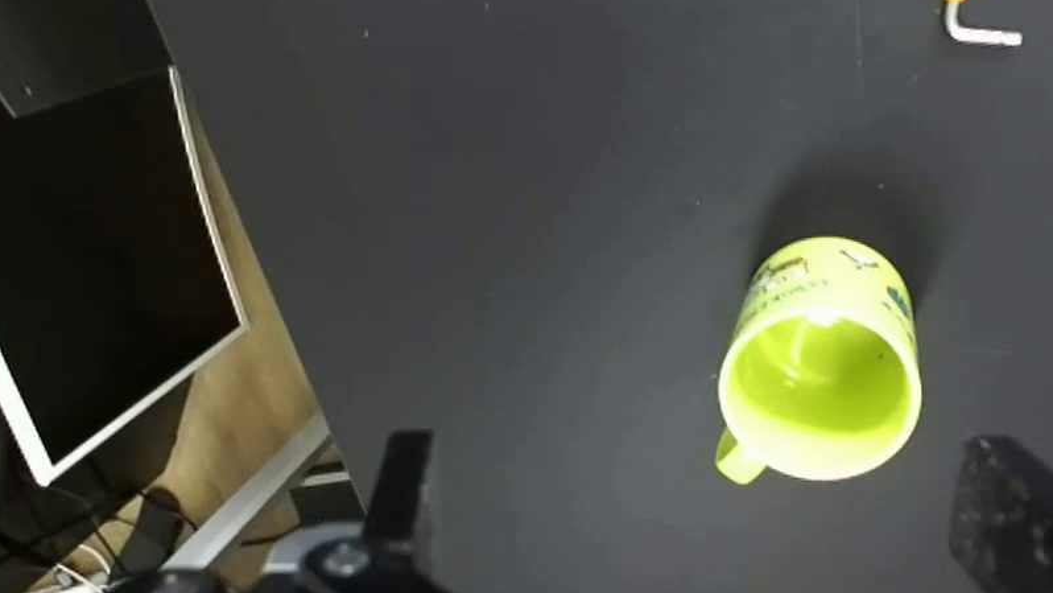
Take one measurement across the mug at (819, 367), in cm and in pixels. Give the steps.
Real size ≈ 12.3 cm
Edge pixels: (819, 238), (819, 481)
Apparent size = 481 − 238 = 243 px
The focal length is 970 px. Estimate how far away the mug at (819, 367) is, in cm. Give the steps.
Distance from the camera = focal length × real size / apparent size = 970 × 12.3 / 243 = 49.1 cm
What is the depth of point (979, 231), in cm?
47.3
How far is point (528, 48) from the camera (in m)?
0.51
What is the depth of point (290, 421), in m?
1.82
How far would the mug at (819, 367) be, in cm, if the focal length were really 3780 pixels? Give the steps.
Distance from the camera = focal length × real size / apparent size = 3780 × 12.3 / 243 = 191.3 cm
